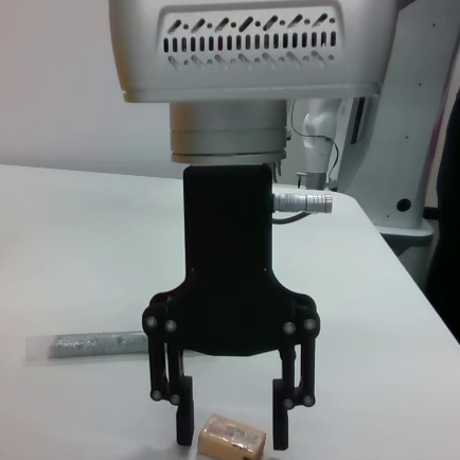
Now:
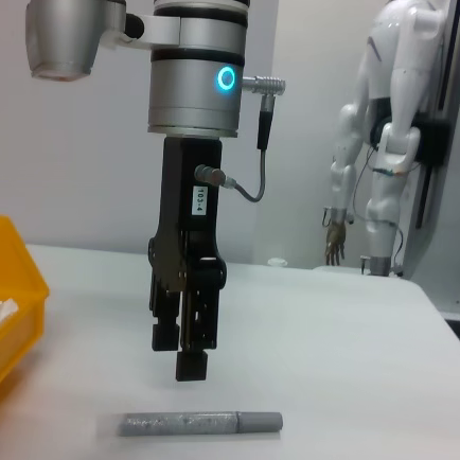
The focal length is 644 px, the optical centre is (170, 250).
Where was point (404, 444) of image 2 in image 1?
[338, 356]
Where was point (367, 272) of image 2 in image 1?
[303, 188]
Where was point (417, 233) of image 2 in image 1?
[351, 148]
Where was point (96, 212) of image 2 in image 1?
[23, 124]
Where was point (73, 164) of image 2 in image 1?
out of view
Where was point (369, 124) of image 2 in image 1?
hidden
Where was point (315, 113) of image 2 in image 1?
hidden
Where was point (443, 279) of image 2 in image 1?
[375, 193]
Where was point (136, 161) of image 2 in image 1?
[64, 68]
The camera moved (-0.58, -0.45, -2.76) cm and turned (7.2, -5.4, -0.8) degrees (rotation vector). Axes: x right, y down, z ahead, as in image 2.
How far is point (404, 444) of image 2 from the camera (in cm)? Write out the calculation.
In image 1: (338, 356)
Lens distortion: small
Corrected for the turn = (338, 356) rotated by (-7.2, 5.4, 0.8) degrees = (409, 449)
Disparity in x = 409 - 404 = 5 px, too small to triangulate
Depth ~ 45.8 cm
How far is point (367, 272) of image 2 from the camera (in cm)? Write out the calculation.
In image 1: (303, 188)
Lens distortion: small
Corrected for the turn = (303, 188) rotated by (-7.2, 5.4, 0.8) degrees = (367, 271)
Disparity in y = 271 - 272 = -1 px, too small to triangulate
Depth ~ 189.5 cm
